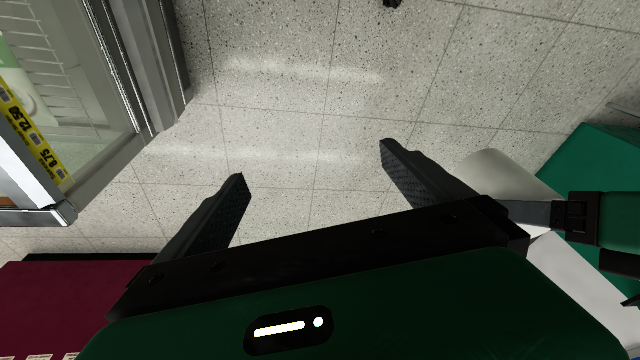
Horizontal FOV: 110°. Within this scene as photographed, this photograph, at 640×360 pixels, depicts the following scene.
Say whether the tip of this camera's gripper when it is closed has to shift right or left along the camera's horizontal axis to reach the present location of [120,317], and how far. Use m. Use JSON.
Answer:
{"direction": "left", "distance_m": 0.050}

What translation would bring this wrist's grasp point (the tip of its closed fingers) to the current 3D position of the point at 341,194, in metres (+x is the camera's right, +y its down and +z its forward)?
(0.176, 0.123, 1.620)

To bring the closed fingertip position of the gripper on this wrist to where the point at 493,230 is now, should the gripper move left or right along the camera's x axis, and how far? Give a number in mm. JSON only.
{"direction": "right", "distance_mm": 51}

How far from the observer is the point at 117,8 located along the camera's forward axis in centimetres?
66.4

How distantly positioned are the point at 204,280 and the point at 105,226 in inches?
95.25

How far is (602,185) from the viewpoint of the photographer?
145.1 cm

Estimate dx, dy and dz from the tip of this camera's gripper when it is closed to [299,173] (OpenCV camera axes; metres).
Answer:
(-0.141, -0.038, 1.454)

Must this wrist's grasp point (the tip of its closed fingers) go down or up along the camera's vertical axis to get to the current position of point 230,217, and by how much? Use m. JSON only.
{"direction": "down", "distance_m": 0.033}

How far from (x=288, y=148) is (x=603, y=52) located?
74.41 inches

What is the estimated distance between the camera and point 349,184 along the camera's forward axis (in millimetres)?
1747

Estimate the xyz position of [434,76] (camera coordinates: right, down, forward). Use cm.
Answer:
(64.7, -58.5, 129.2)

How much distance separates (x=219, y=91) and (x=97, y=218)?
1.471m

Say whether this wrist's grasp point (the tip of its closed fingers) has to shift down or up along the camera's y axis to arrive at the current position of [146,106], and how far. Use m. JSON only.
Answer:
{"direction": "up", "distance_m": 0.260}

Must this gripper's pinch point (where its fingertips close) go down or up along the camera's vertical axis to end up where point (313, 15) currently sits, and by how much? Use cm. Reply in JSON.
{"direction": "up", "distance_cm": 76.0}

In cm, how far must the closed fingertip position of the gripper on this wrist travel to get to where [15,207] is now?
74.3

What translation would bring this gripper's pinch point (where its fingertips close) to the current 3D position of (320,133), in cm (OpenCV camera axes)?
(0.9, -28.7, 126.8)

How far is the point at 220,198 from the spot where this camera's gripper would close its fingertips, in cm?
7.3

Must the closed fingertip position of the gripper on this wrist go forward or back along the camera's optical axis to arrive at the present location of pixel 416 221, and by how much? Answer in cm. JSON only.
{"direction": "back", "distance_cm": 11.7}

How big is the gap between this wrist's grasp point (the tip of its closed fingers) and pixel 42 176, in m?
0.666

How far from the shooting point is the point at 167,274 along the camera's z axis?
0.241ft
